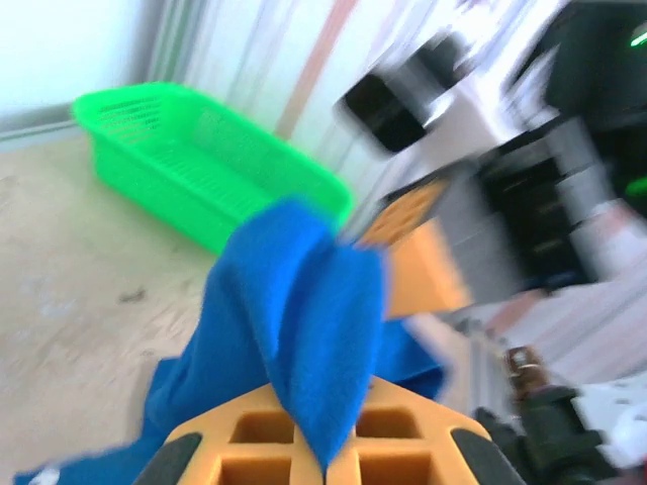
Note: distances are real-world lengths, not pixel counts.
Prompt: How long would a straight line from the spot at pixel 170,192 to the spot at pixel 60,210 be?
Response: The distance is about 134 millimeters.

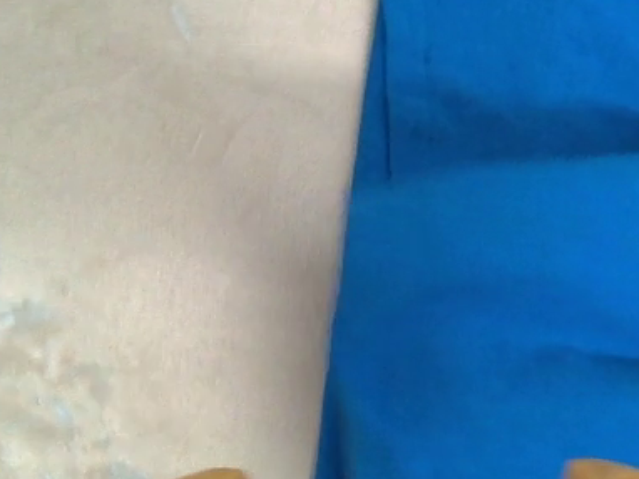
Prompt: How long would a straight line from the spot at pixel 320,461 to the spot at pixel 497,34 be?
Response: The distance is about 168 millimeters.

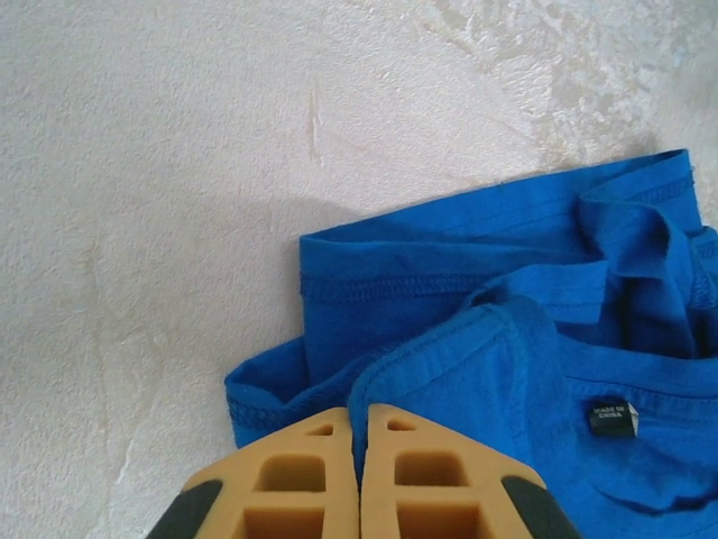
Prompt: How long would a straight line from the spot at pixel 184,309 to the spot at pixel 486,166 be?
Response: The distance is about 123 millimeters.

